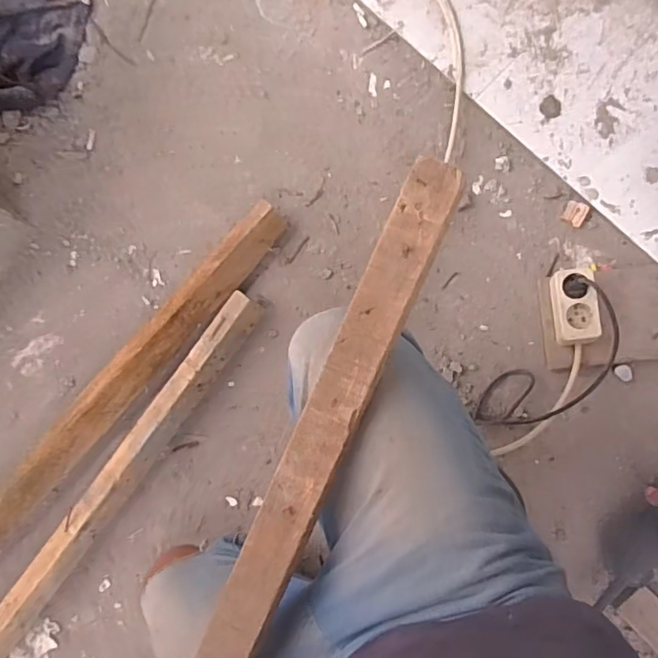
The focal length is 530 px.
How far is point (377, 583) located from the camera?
1.569ft

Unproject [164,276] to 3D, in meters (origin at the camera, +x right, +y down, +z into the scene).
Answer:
(-0.270, -0.081, 0.934)

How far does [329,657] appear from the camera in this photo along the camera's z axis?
492mm

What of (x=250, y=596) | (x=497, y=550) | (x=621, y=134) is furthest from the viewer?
(x=621, y=134)

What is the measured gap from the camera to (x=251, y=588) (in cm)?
50.0

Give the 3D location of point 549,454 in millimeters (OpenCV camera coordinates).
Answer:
(331, 189, 758)

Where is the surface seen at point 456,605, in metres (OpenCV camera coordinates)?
(0.114, 0.249, 0.448)

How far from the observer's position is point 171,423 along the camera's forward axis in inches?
33.14

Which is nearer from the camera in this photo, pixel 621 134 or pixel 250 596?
pixel 250 596

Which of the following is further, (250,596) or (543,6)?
(543,6)

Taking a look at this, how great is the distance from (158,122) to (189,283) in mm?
308

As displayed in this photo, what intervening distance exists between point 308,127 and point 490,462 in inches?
25.92

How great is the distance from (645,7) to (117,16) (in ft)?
2.90

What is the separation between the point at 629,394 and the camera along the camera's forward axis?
2.471 feet

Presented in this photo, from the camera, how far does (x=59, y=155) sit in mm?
999

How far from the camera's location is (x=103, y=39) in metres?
1.03

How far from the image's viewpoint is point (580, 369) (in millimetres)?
751

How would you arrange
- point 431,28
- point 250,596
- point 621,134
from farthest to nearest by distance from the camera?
1. point 431,28
2. point 621,134
3. point 250,596

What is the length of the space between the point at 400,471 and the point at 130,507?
0.56 metres

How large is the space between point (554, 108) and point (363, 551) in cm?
73.0

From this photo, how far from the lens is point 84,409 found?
842 mm

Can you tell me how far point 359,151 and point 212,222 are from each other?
269 mm

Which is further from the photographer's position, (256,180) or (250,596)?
(256,180)
